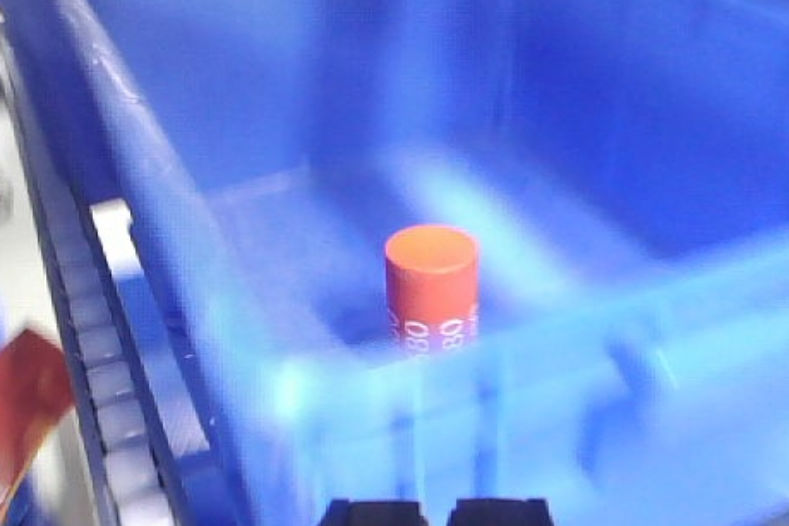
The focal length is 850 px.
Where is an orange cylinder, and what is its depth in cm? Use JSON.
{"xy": [431, 288], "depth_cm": 39.5}
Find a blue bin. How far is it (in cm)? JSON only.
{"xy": [666, 165], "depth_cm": 50.3}
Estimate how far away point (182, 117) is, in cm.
55.3
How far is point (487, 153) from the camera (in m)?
0.64
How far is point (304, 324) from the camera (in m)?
0.50
